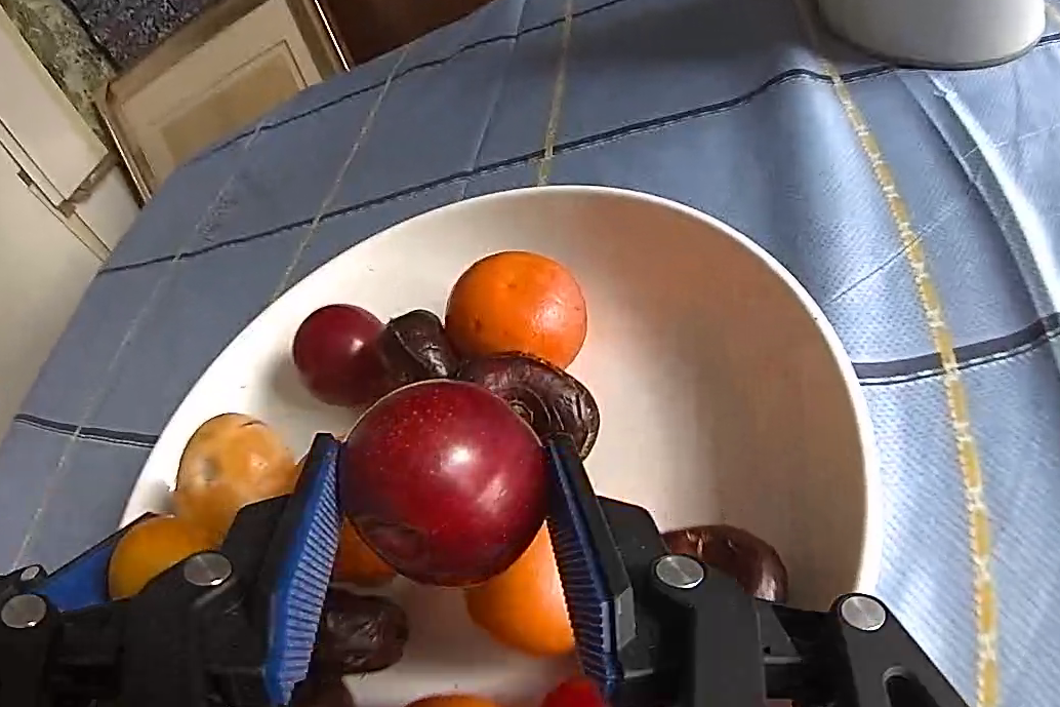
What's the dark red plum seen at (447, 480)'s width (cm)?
4.0
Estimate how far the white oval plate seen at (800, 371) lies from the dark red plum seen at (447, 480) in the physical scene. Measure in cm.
10.1
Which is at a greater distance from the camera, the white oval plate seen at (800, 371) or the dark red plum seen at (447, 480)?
white oval plate
